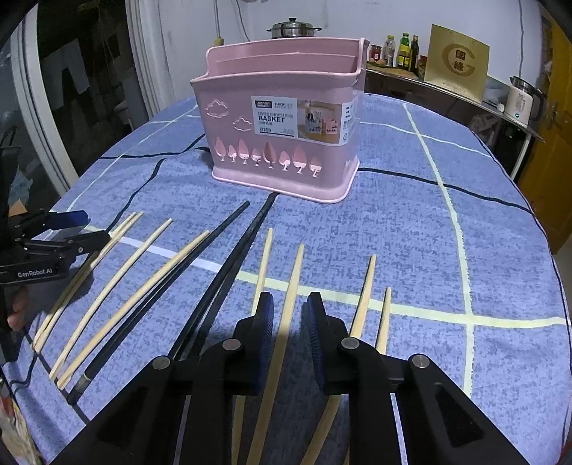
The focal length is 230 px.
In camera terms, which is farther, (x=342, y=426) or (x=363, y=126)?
(x=363, y=126)

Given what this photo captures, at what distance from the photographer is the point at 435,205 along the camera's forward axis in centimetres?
18.6

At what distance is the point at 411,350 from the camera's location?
4.21 inches

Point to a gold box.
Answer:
[459, 65]

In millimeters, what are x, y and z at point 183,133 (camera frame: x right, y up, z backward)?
(-176, 171, -344)

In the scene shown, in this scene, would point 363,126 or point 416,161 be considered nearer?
point 416,161

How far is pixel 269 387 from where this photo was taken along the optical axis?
0.335 feet

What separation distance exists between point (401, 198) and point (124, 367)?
26.1 cm

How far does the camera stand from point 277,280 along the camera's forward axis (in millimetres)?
148

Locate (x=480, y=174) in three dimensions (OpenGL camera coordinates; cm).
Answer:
(26.9, 8.4, -22.8)

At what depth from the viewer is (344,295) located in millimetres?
136

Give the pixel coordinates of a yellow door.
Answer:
(560, 147)

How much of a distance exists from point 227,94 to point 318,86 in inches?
3.02

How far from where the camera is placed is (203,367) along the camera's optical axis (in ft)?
0.203

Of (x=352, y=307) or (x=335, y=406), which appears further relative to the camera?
(x=352, y=307)

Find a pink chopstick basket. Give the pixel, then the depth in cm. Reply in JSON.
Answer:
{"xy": [286, 140], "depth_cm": 17.4}

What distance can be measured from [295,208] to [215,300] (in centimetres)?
9.9

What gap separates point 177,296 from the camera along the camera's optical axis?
14.2cm

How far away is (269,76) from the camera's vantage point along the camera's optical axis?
137 millimetres

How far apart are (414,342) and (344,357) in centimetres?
7.2

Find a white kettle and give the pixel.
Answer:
(522, 100)
